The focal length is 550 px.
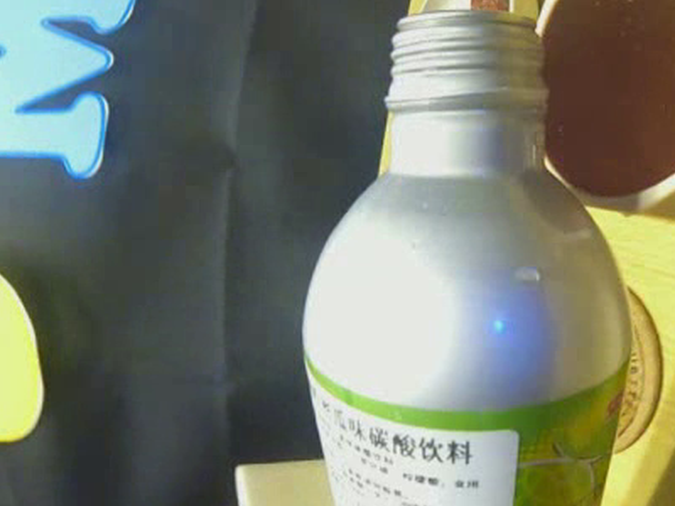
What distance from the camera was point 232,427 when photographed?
0.677m

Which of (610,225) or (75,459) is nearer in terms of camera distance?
(610,225)

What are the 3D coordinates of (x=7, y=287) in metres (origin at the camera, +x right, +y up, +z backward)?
(-0.424, -0.030, -0.611)

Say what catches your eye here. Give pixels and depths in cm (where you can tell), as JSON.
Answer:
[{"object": "bottle", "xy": [464, 375], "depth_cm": 7.4}, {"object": "coaster", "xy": [642, 371]}]

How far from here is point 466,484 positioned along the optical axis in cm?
7.9

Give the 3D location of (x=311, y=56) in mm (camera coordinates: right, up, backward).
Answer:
(-43, 270, -630)

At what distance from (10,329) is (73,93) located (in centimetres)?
33.3

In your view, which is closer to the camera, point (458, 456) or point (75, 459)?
point (458, 456)

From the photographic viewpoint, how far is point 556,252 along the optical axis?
7.8 cm

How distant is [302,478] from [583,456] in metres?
0.441

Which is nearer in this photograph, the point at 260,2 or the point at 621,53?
the point at 621,53

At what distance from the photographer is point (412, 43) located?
85mm

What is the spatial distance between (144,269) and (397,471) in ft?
1.987

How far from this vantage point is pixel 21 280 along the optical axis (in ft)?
2.015

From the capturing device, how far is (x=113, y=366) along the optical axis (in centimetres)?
64.5

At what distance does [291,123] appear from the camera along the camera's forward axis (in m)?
0.639

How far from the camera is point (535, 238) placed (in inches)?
3.09

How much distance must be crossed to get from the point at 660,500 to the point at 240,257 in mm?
540
